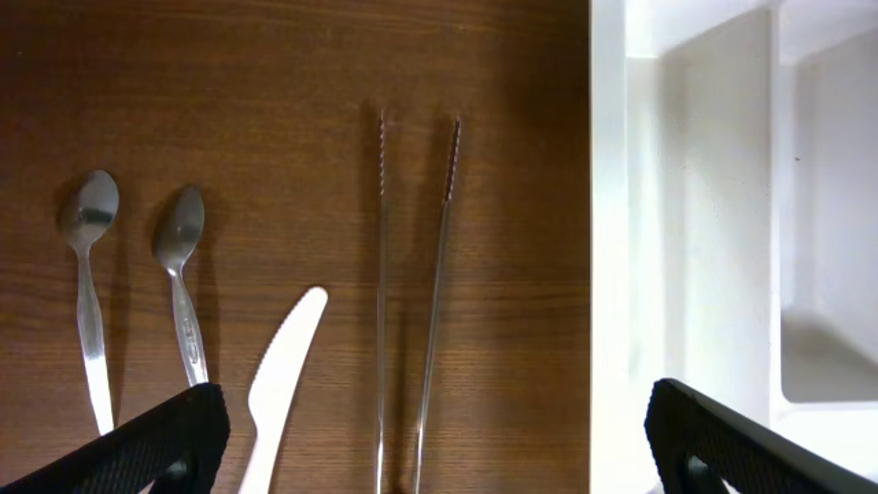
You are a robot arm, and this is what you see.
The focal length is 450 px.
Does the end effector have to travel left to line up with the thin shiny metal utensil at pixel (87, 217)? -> yep
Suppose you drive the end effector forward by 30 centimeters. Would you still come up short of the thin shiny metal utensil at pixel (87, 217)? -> nope
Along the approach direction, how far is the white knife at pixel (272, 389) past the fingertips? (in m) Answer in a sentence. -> In the gripper's forward direction, the gap from the tips to the white knife at pixel (272, 389) measures 0.109 meters.
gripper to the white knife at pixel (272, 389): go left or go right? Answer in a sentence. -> Aligning the TCP with the white knife at pixel (272, 389) requires a shift to the left.
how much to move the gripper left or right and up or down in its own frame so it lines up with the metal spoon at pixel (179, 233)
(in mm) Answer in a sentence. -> To center the metal spoon at pixel (179, 233) on the tool axis, the gripper moves 137 millimeters left and 24 millimeters down.
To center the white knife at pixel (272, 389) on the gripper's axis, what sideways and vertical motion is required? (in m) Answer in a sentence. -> The in-plane displacement from the gripper axis to the white knife at pixel (272, 389) amounts to 0.089 meters left and 0.100 meters down.
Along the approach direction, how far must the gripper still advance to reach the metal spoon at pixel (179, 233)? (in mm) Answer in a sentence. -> The forward offset of the metal spoon at pixel (179, 233) from the gripper's fingertips along the gripper's axis is 142 millimeters.
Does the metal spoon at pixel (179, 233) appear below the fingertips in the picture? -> Nope.
